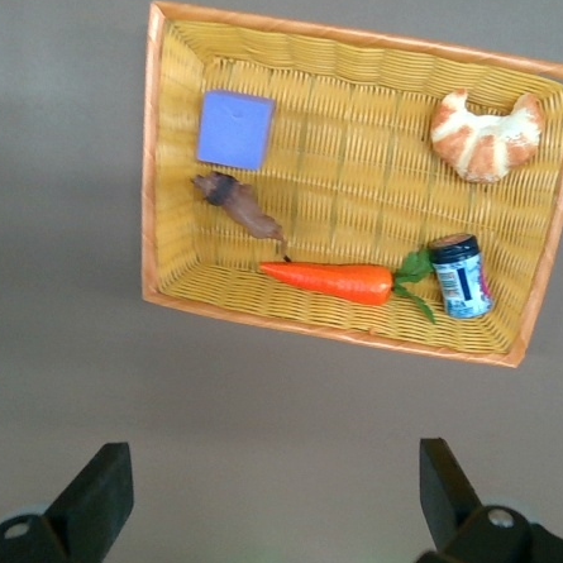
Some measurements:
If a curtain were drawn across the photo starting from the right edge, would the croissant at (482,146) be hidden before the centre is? Yes
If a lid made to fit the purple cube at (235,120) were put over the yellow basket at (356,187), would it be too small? Yes
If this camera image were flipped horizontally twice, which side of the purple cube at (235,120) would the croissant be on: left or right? Right
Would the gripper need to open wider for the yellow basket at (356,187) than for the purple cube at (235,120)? Yes
